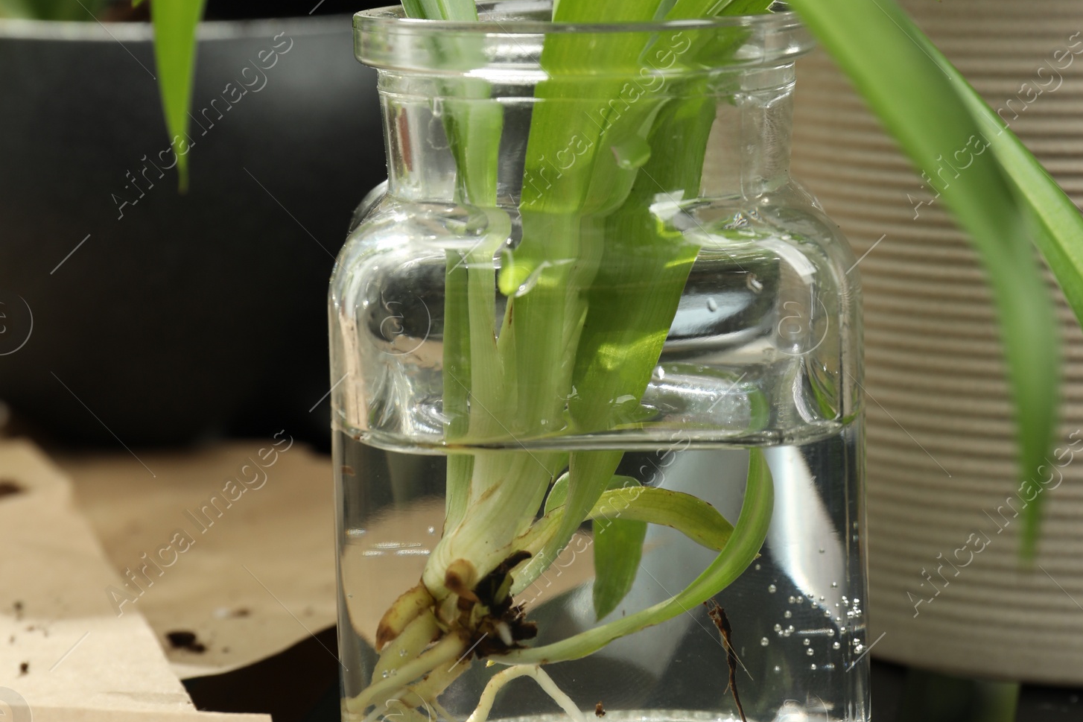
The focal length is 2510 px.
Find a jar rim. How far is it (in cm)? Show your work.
Location: (538, 25)
Opposite edges: (356, 29), (810, 32)
Size in the image = √((810 − 356)² + (32 − 29)²) = 454 px
Actual size ≈ 7.8 cm
Distance = focal length × actual size ÷ size in the image = 2510 × 7.8 ÷ 454 = 43.1 cm
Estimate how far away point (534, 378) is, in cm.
41.8
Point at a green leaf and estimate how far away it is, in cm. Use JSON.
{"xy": [910, 124], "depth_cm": 34.6}
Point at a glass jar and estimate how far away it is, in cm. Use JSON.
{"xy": [596, 451], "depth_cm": 41.9}
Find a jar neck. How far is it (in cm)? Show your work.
Location: (660, 156)
Opposite edges: (384, 141), (789, 141)
Size in the image = 789 − 384 = 405 px
Actual size ≈ 7.0 cm
Distance = focal length × actual size ÷ size in the image = 2510 × 7.0 ÷ 405 = 43.4 cm
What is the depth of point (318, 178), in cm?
61.2
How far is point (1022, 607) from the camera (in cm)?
49.4
